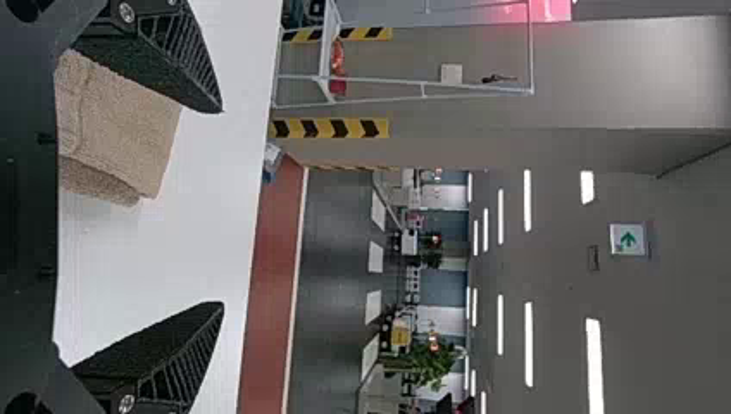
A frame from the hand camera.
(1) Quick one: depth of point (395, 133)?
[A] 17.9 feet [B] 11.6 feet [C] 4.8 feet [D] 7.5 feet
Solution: [D]
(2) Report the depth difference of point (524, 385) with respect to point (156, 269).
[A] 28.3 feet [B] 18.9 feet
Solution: [B]
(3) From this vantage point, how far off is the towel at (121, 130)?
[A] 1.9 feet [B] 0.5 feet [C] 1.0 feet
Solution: [C]
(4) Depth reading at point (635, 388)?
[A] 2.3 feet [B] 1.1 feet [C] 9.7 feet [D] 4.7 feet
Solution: [C]
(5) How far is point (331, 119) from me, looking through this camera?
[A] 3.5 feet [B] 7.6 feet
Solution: [B]
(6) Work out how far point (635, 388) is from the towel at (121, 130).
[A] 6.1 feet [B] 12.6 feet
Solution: [B]
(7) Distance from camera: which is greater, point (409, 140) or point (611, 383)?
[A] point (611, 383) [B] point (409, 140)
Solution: [A]
